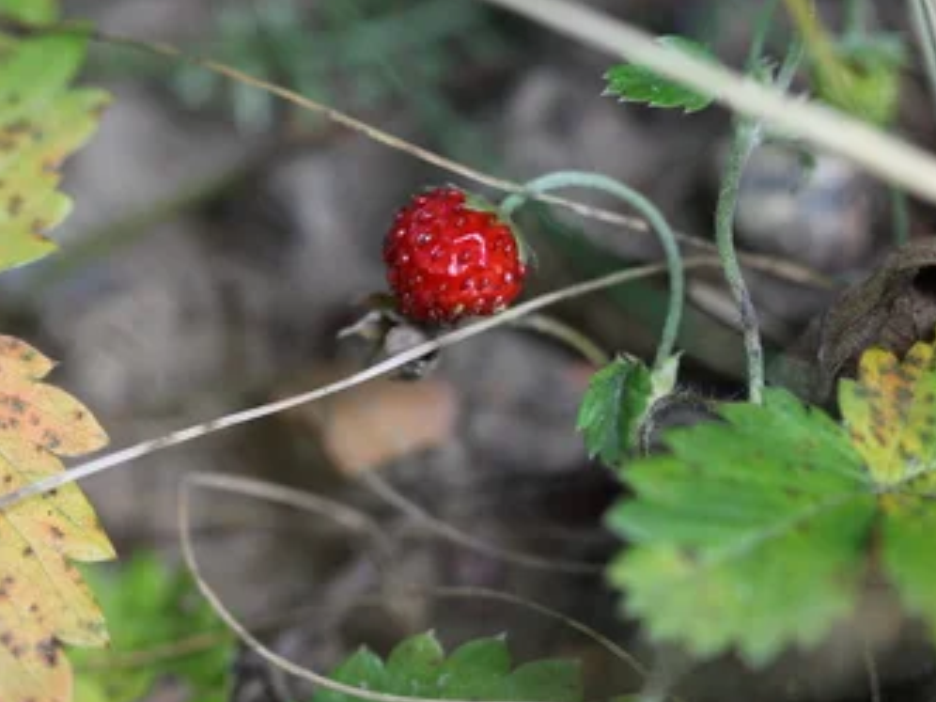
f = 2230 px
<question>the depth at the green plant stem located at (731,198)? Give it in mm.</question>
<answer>About 185 millimetres</answer>
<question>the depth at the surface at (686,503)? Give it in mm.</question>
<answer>About 164 millimetres</answer>
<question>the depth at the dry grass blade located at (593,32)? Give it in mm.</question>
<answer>About 167 millimetres</answer>
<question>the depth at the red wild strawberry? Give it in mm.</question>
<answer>About 189 millimetres</answer>
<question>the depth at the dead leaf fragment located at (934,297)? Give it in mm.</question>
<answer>About 194 millimetres</answer>
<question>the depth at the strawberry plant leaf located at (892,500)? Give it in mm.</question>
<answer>About 171 millimetres</answer>
